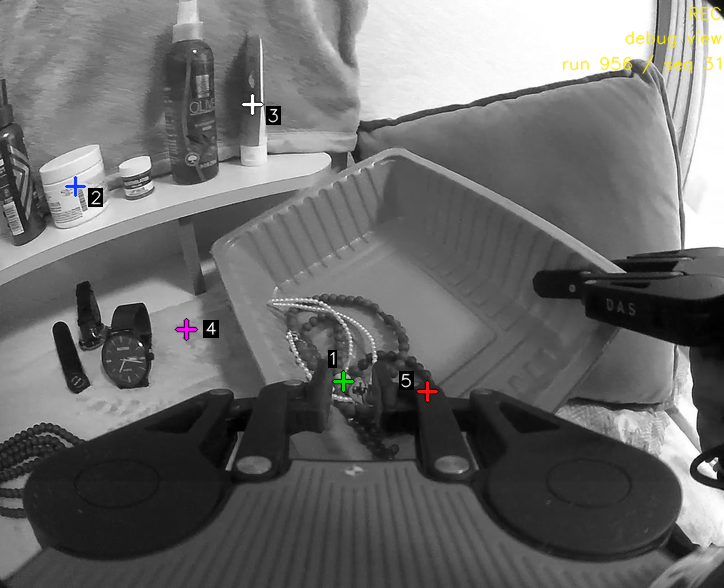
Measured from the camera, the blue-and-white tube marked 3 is 272mm away.
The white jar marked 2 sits 192mm from the camera.
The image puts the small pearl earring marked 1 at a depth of 218mm.
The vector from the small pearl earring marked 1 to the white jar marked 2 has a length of 261mm.
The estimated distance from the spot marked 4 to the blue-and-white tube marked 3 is 213mm.
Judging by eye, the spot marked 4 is 261mm from the camera.
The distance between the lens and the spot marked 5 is 96mm.
